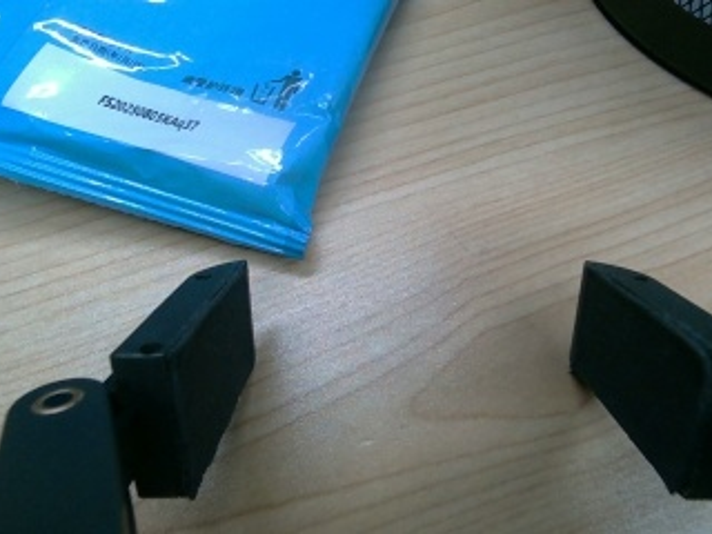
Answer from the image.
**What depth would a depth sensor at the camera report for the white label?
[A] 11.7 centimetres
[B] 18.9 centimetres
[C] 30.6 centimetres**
A

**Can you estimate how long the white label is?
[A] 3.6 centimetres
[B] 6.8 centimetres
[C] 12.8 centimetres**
B

